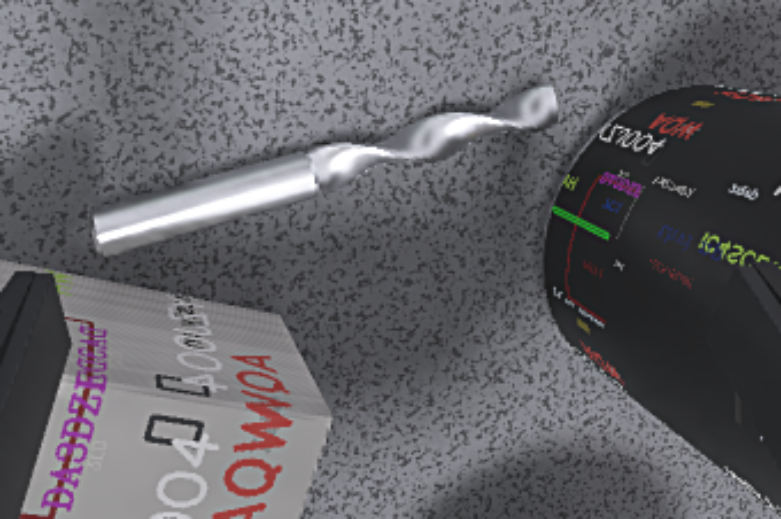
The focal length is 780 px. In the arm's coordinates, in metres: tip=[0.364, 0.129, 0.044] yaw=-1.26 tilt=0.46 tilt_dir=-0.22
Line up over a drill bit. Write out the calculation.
Drill bit: at (306, 175)
Spot straight below the gripper: (294, 195)
Gap right in the image ≈ 0.002 m
Gap up in the image ≈ 0.004 m
Image right, in the arm's axes = (cos(yaw), sin(yaw)) = (cos(-1.26), sin(-1.26)) = (0.306, -0.952)
Image up, in the arm's axes = (-sin(yaw), cos(yaw)) = (0.952, 0.306)
Move = gap right · image right + gap up · image up = 0.002 · (0.306, -0.952) + 0.004 · (0.952, 0.306) = (0.004, -0.001) m
New position = tip + move = (0.364, 0.129) + (0.004, -0.001) = (0.368, 0.128) m
Length of the move = √(0.004² + (-0.001)²) = 0.004 m
Already lined up (within 0.02 m)? 0.004 < 0.02, so yes
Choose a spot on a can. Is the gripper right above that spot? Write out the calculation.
Can: at (720, 207)
Spot straight below the gripper: (294, 195)
Gap right in the image ≈ 0.067 m
Gap up in the image ≈ 0.002 m
Image right, in the arm's axes = (cos(yaw), sin(yaw)) = (cos(-1.26), sin(-1.26)) = (0.306, -0.952)
Image up, in the arm's axes = (-sin(yaw), cos(yaw)) = (0.952, 0.306)
Move = gap right · image right + gap up · image up = 0.067 · (0.306, -0.952) + 0.002 · (0.952, 0.306) = (0.022, -0.063) m
New position = tip + move = (0.364, 0.129) + (0.022, -0.063) = (0.386, 0.066) m
Length of the move = √(0.022² + (-0.063)²) = 0.067 m
Lined up (within 0.02 m)? 0.067 ≥ 0.02, so no
